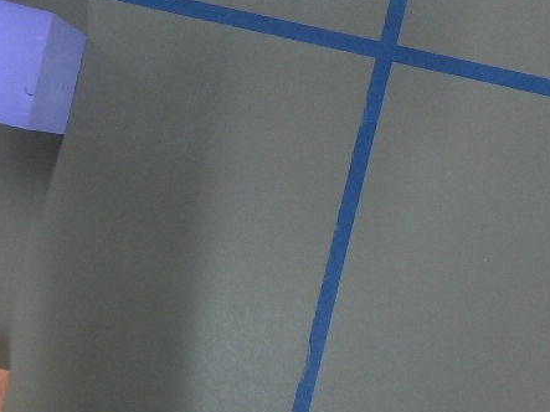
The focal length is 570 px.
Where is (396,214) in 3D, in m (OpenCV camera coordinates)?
(0.073, 0.005, 0.352)

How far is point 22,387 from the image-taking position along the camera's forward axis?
0.350 meters

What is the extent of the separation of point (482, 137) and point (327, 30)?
0.113 m

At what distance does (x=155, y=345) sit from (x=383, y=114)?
0.197 metres

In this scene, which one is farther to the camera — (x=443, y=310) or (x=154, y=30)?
(x=443, y=310)

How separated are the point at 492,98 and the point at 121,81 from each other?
0.223 meters

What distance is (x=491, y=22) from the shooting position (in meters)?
0.345

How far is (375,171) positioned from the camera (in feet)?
1.146

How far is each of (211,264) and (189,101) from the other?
10.0 cm

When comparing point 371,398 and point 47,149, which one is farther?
point 371,398

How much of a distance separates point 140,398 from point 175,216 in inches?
4.50

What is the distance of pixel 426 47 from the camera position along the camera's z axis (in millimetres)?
344

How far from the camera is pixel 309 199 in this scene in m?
0.349

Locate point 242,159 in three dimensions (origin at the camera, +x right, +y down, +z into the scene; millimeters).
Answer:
(-20, -28, 345)

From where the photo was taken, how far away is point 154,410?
35.5 cm

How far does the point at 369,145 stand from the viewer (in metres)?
0.348

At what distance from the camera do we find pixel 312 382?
35.9 cm

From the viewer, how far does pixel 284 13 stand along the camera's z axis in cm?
33.8

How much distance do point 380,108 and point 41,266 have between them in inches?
8.93

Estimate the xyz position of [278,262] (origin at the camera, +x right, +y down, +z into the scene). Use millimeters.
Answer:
(2, 34, 351)
